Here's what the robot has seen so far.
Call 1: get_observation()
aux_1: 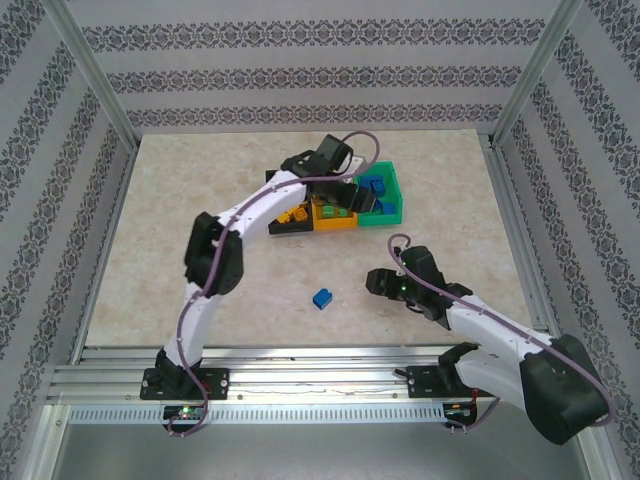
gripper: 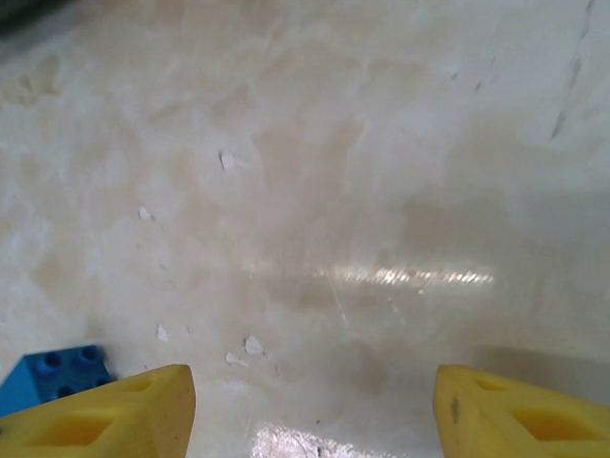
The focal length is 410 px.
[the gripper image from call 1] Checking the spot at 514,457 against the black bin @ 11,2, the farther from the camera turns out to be the black bin @ 11,2.
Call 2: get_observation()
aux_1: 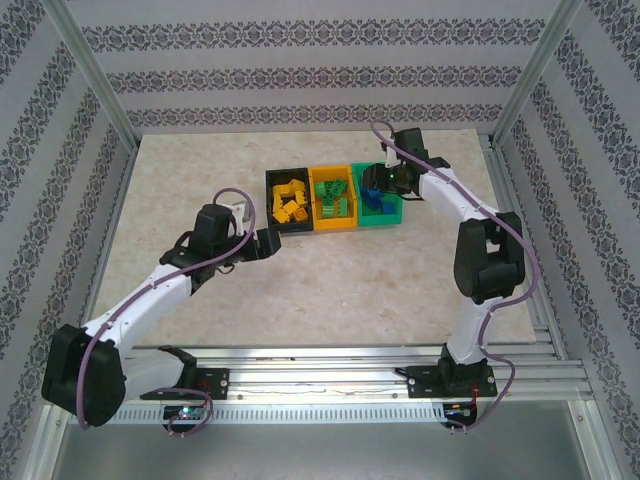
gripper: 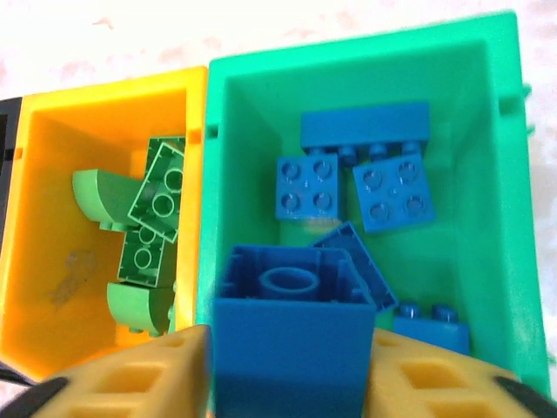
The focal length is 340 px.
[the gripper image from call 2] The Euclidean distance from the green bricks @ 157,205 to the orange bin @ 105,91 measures 6 cm.
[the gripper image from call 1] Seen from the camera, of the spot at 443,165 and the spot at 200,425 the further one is the spot at 200,425.
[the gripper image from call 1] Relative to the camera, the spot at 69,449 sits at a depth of 6 cm.
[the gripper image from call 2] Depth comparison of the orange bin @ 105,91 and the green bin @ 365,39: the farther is the orange bin.
